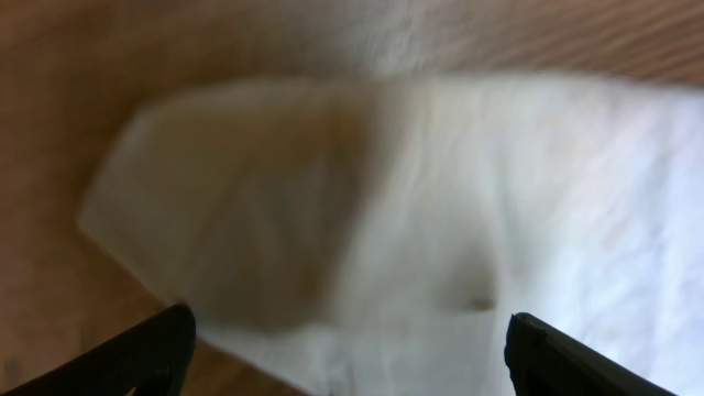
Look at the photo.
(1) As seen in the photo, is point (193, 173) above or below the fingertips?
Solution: above
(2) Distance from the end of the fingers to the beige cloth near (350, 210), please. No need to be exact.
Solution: roughly 0.04 meters
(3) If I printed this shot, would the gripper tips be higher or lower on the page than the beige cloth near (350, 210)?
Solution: lower
